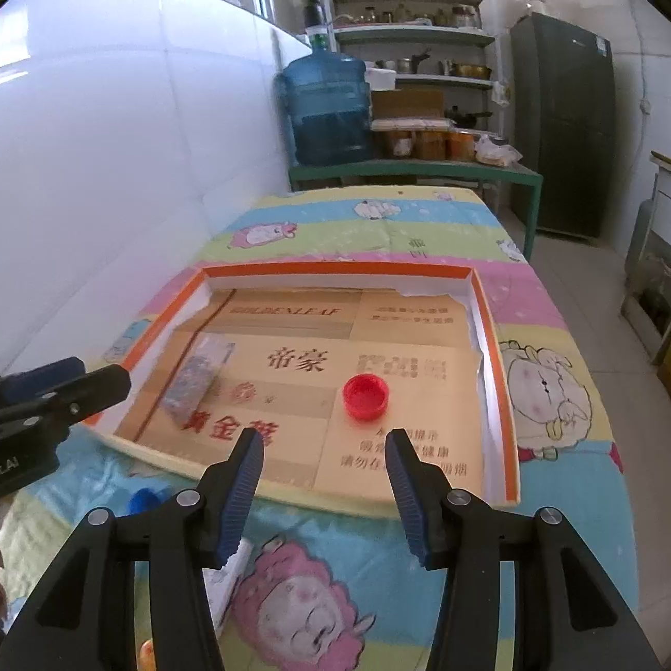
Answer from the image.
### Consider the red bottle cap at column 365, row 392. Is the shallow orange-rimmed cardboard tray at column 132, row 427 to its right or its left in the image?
Left

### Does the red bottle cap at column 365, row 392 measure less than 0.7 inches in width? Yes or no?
No

